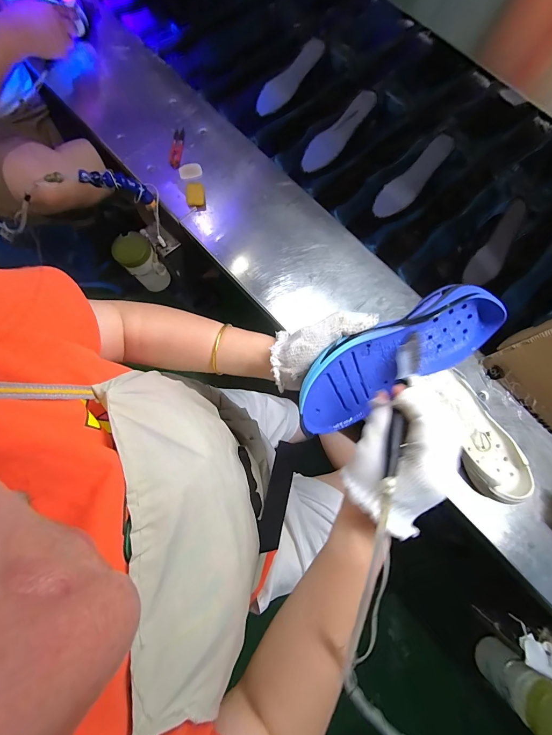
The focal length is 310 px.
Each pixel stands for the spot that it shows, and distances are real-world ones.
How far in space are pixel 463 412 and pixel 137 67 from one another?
1041mm

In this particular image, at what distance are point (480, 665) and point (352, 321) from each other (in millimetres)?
750

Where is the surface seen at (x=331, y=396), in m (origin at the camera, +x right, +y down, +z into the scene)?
(0.060, 0.029, 0.330)

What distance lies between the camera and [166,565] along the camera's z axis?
201 millimetres

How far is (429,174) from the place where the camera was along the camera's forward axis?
2.058 ft

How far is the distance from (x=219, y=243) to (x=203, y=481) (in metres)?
0.515

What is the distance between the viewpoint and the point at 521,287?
63.8 centimetres

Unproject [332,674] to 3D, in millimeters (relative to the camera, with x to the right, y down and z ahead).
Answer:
(45, 239, 252)

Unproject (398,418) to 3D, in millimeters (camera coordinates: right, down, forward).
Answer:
(109, 44, 273)

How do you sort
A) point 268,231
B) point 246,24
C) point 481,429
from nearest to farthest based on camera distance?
point 481,429 < point 268,231 < point 246,24

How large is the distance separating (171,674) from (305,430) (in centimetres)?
19.8

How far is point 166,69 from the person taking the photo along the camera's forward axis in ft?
2.321

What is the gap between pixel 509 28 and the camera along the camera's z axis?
521 millimetres

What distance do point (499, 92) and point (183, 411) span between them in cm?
95.8

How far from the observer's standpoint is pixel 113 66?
723 millimetres

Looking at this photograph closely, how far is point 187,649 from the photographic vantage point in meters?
0.197

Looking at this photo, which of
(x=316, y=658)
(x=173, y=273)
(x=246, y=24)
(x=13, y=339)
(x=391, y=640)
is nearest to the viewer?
(x=13, y=339)

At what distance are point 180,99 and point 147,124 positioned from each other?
0.321 feet

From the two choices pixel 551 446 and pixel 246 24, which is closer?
pixel 551 446

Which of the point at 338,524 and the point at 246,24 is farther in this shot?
the point at 246,24

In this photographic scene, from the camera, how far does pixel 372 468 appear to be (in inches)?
10.27

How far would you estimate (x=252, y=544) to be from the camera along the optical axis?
29.8 cm

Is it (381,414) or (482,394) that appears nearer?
(381,414)
